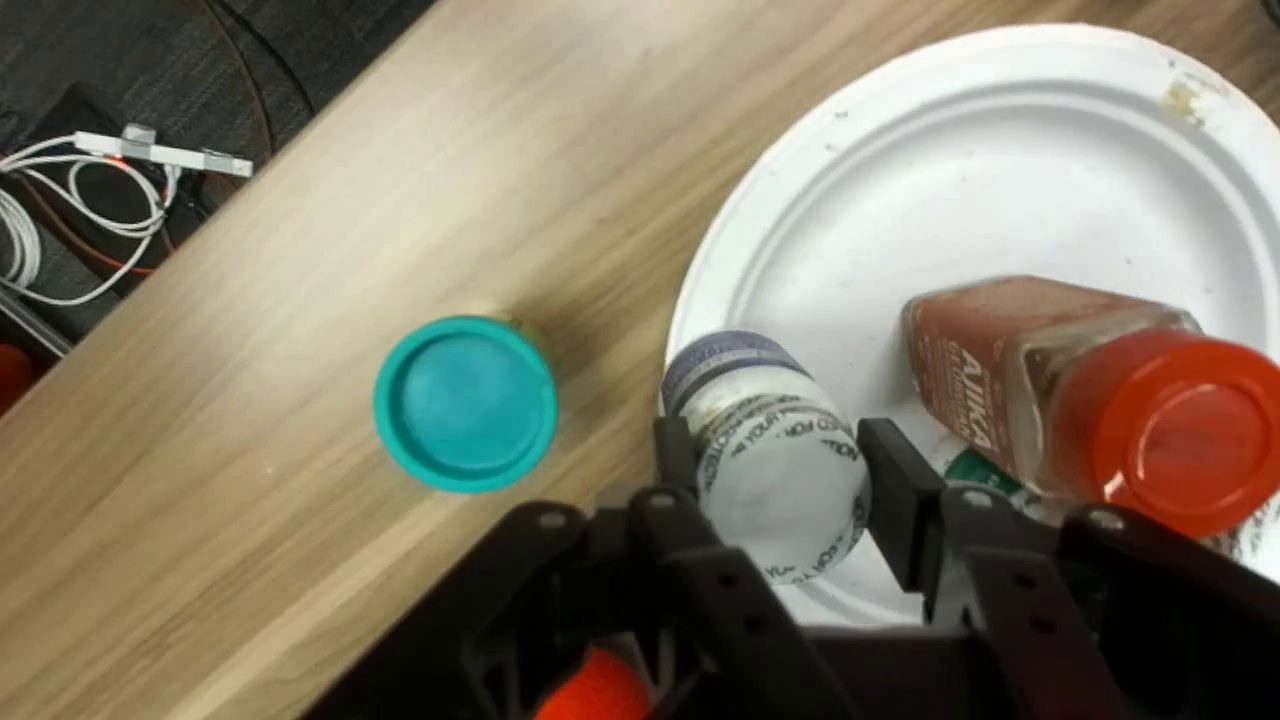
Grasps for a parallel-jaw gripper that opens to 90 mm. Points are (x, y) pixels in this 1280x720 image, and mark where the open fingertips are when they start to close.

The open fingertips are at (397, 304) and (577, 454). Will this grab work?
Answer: Yes

